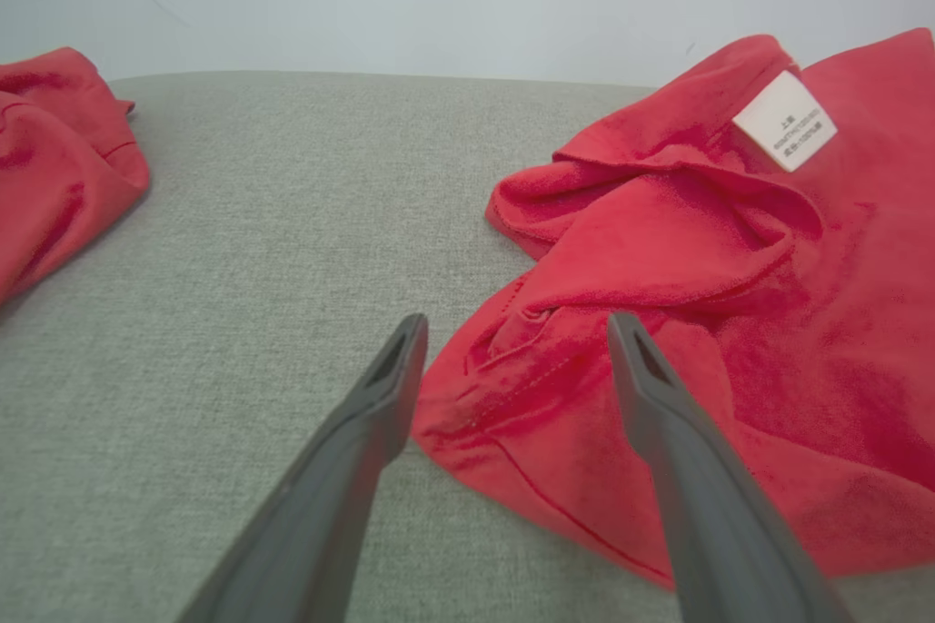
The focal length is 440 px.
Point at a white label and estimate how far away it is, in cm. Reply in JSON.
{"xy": [784, 120], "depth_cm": 16.7}
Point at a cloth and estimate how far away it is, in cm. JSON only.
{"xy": [36, 161], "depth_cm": 18.1}
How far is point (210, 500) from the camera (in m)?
0.121
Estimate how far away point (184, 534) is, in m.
0.116
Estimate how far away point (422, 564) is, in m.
0.116
